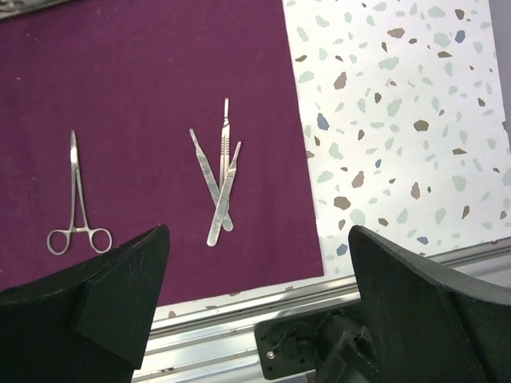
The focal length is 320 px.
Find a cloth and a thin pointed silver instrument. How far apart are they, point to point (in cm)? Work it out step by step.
Cloth: pixel (128, 73), depth ≈ 34.9 cm
Thin pointed silver instrument: pixel (222, 205), depth ≈ 36.5 cm
Offset in the image plane ≈ 18.0 cm
Depth offset = 36.5 - 34.9 = 1.6 cm
Straight-line distance = sqrt(offset in the image plane^2 + depth offset^2) = sqrt(18.0^2 + 1.6^2) = 18.1 cm
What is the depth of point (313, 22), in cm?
36.3
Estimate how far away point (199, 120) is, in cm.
35.9
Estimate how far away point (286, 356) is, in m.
0.38
